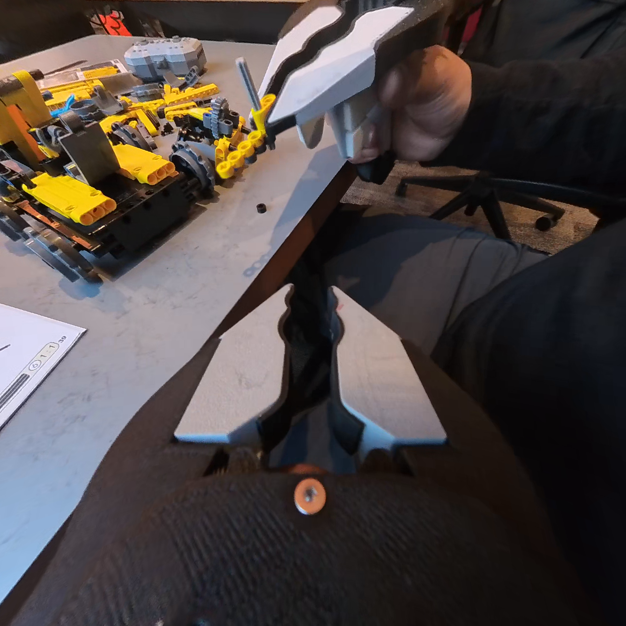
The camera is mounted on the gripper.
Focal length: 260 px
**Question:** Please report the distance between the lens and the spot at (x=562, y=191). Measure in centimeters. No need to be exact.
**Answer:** It's about 26 cm away.

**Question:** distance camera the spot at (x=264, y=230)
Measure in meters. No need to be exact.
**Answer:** Approximately 0.20 m.

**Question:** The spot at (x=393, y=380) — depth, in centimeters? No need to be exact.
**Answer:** Maybe 8 cm.

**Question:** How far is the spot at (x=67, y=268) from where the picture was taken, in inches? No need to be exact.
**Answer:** 6 in or so.

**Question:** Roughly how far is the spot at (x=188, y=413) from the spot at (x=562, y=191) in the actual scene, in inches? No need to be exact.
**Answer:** approx 14 in

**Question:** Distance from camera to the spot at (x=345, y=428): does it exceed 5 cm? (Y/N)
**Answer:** Y.

